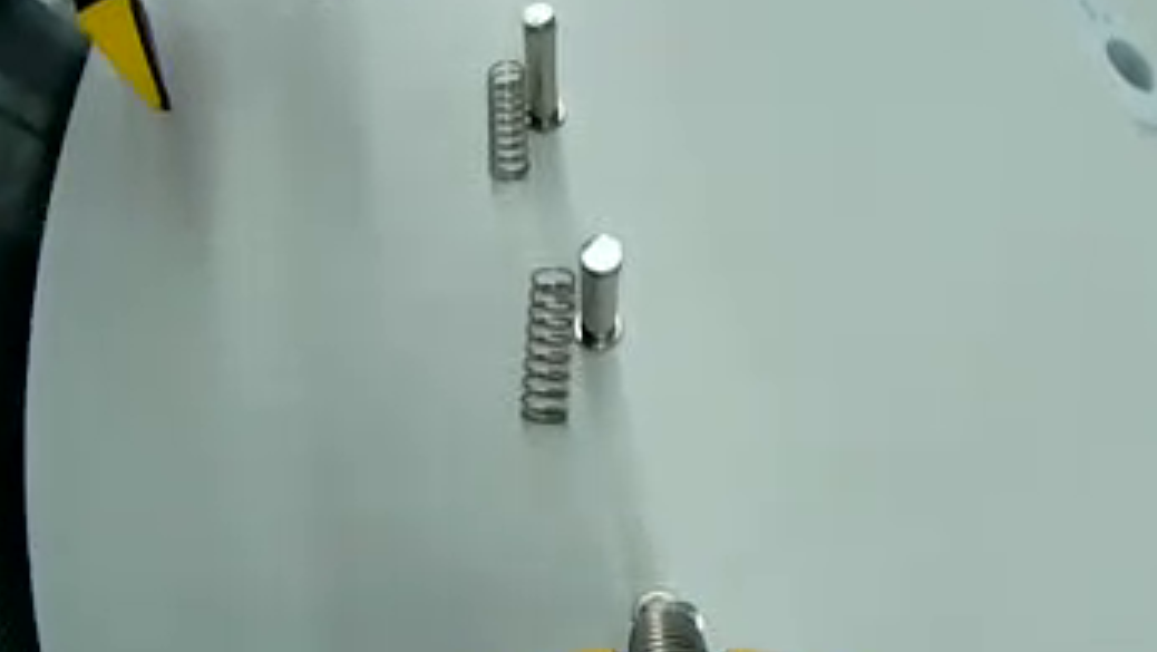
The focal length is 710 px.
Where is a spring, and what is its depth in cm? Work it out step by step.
Pixel: (553, 292)
Edges: (543, 423), (555, 270)
Span in the image = √((555 − 543)² + (423 − 270)²) = 153 px
Real span ≈ 5.3 cm
Depth = focal length × real span / span in the image = 710 × 5.3 / 153 = 24.6 cm
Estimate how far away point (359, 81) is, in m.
0.27
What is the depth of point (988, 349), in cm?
25.8
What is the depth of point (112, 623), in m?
0.18
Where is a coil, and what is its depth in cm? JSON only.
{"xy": [509, 81], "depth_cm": 26.5}
